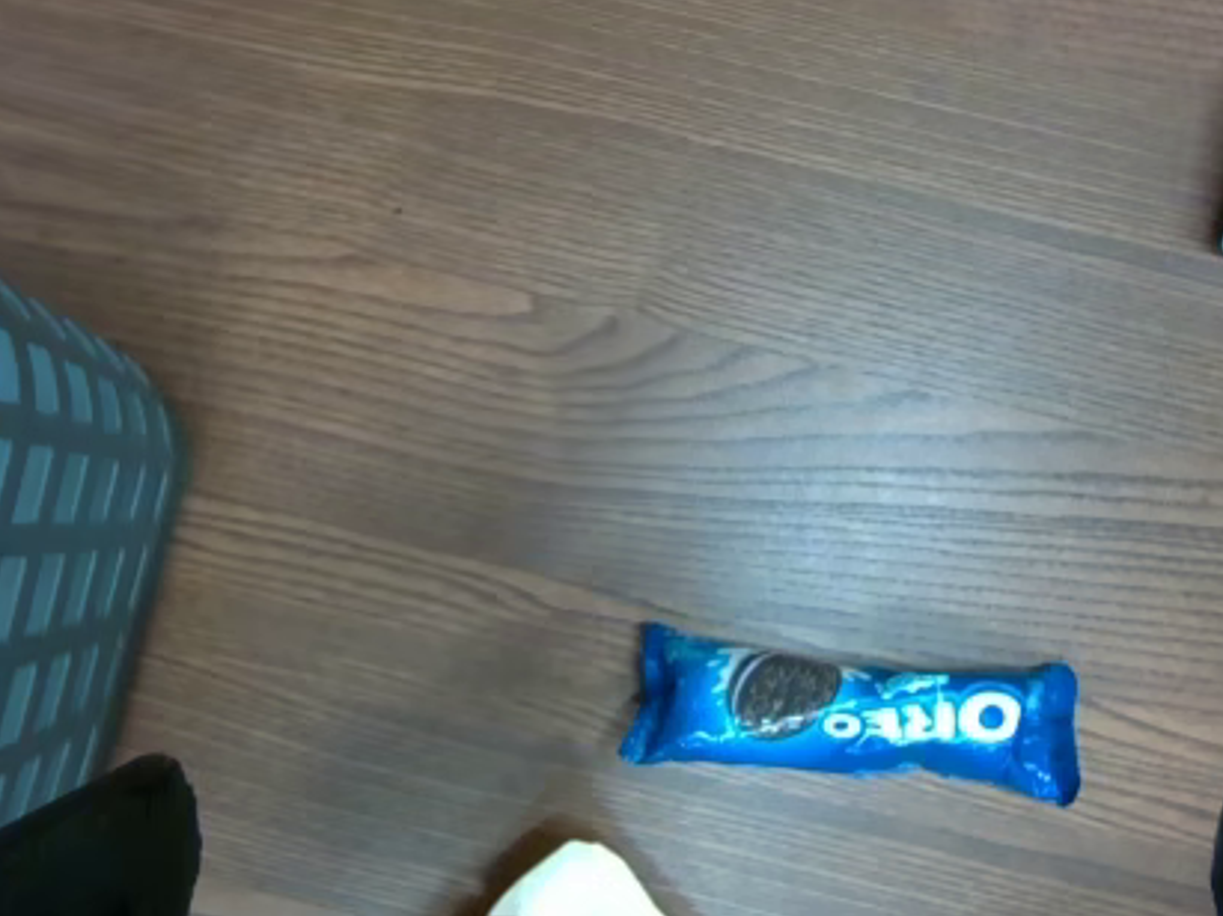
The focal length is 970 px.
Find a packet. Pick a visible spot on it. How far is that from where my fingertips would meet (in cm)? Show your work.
Where the fingertips would meet: at (683, 814), depth ≈ 9.5 cm
Packet: at (742, 706), depth ≈ 39.5 cm
Forward = object depth − fingertip depth = 39.5 − 9.5 = 30.0 cm
Right of the fingertips ≈ 2.1 cm
Down from the fingertips ≈ 6.2 cm
Distance = √(forward² + right² + down²) = √(30.0² + 2.1² + 6.2²) = 30.7 cm
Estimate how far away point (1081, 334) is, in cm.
45.3
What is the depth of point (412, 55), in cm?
44.6
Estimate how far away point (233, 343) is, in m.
0.432
